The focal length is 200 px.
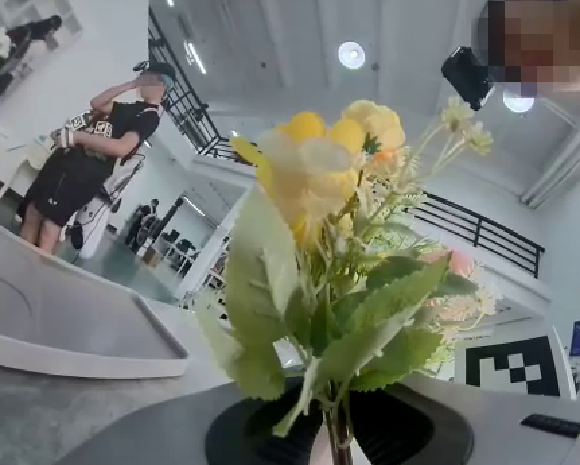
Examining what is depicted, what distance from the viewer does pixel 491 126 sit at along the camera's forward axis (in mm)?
2756

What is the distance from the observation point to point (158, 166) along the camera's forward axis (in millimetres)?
4586

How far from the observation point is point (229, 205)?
18.719ft

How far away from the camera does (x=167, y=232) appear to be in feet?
21.636

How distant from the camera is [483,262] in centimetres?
195.8

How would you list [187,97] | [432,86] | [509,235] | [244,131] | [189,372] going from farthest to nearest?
[244,131], [187,97], [432,86], [509,235], [189,372]

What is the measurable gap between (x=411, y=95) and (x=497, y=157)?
2325mm

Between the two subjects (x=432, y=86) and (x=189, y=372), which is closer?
(x=189, y=372)

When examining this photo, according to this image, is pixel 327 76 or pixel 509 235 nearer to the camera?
pixel 509 235

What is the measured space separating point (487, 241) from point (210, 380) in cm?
376.6

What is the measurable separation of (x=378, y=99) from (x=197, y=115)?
429.4cm

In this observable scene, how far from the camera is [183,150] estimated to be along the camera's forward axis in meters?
4.365

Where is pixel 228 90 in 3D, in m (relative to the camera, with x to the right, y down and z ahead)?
(-2.019, -4.369, 5.841)

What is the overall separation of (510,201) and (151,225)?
26.018 ft

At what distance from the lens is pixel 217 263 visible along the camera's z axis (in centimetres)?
355.9

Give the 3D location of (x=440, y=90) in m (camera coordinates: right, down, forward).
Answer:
(2.937, -3.137, 3.181)

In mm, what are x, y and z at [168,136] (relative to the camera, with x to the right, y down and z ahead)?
(-2504, -1983, 3903)

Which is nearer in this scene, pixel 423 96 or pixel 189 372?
pixel 189 372

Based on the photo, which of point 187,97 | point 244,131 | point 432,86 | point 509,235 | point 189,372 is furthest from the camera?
point 244,131

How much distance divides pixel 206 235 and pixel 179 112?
412.5 centimetres

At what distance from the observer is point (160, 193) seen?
496.9 centimetres

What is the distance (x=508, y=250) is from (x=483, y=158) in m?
2.124

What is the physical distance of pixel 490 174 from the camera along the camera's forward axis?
2841 mm
